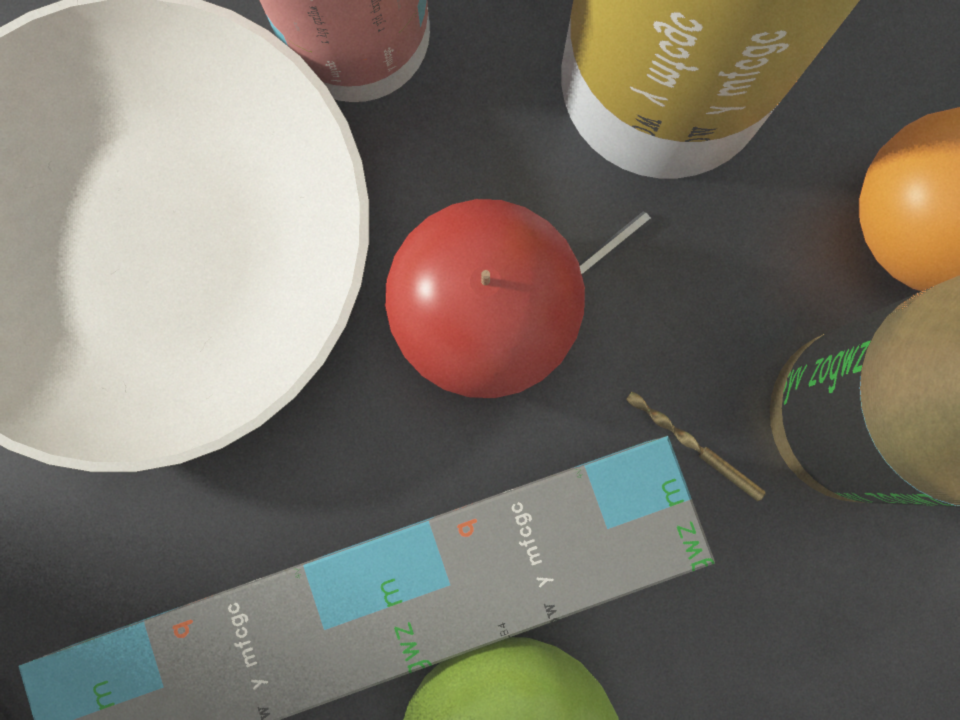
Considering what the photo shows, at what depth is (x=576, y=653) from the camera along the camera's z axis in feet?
1.153

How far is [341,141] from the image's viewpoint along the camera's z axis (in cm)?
33.8

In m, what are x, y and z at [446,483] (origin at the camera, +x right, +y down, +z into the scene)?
(-0.012, 0.042, 0.358)

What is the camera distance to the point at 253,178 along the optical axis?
1.205 feet

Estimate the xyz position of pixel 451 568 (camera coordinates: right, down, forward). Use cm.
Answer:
(-0.9, 6.2, 31.1)

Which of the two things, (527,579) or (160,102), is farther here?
(160,102)

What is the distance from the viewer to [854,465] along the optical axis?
296 millimetres

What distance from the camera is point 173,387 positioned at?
35.4 cm

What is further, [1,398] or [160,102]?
[160,102]

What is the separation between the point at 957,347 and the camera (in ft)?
0.801

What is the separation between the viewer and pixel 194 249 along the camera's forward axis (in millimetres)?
364

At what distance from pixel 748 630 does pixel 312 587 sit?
0.149 m

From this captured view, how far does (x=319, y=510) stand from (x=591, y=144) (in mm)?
160

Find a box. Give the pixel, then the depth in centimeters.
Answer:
(390, 601), 31.0 centimeters

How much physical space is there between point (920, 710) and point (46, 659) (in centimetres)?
28.0

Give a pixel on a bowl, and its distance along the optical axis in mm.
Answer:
(165, 230), 365 mm

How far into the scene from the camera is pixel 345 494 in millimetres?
358

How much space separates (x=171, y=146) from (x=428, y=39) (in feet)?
0.326

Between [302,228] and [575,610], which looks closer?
[575,610]
